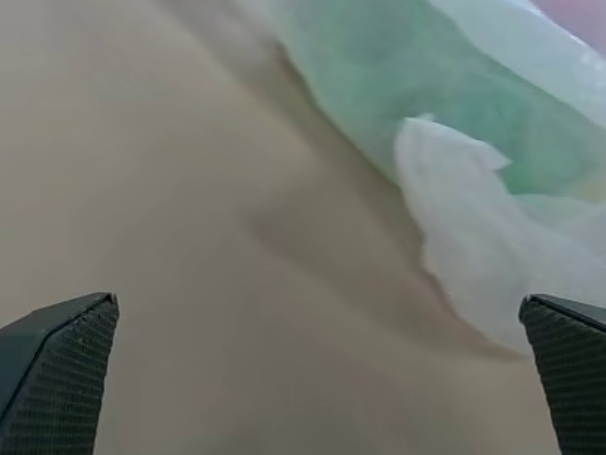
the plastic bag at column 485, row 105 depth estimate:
19.8 cm
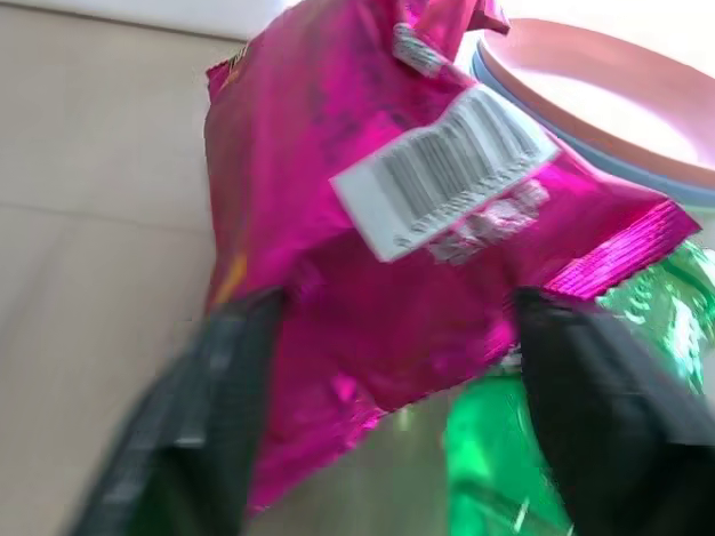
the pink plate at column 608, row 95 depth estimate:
32.8 cm
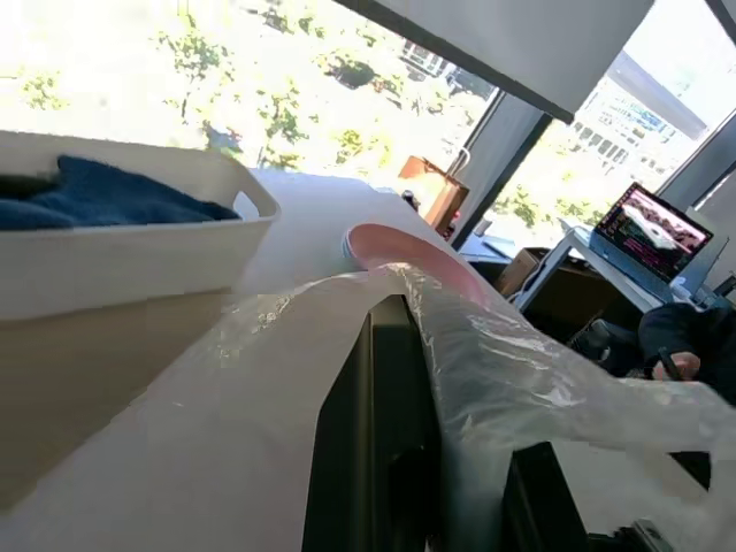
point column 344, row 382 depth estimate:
7.0 cm
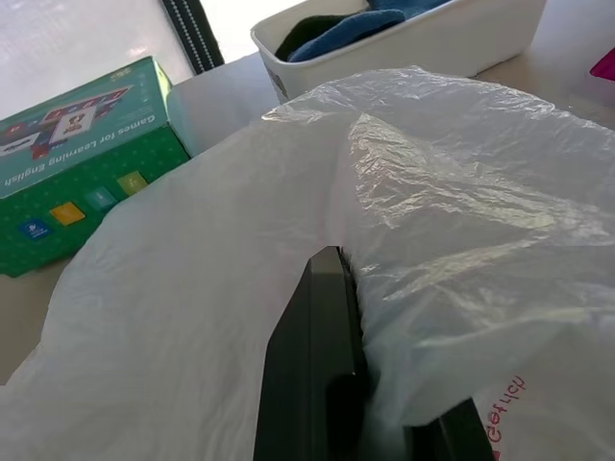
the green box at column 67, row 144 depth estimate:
32.0 cm
